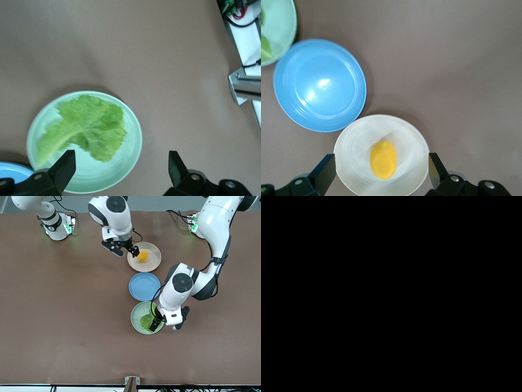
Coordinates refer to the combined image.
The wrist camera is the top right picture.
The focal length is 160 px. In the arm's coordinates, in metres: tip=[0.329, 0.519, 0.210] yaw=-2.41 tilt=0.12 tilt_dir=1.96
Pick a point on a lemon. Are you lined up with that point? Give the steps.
Lemon: at (383, 159)
Where the gripper would land: (390, 104)
Error right in the picture ≈ -0.013 m
Error up in the picture ≈ -0.100 m
Picture right, in the arm's axes = (cos(yaw), sin(yaw)) = (cos(-2.41), sin(-2.41)) = (-0.744, -0.668)
Picture up, in the arm's axes = (-sin(yaw), cos(yaw)) = (0.668, -0.744)
Move = error right × picture right + error up × picture up = -0.013 × (-0.744, -0.668) + (-0.100) × (0.668, -0.744) = (-0.057, 0.083) m
New position = tip + move = (0.329, 0.519) + (-0.057, 0.083) = (0.272, 0.602) m
Length of the move = √((-0.057)² + 0.083²) = 0.101 m
Lined up (within 0.02 m)? 0.101 ≥ 0.02, so no
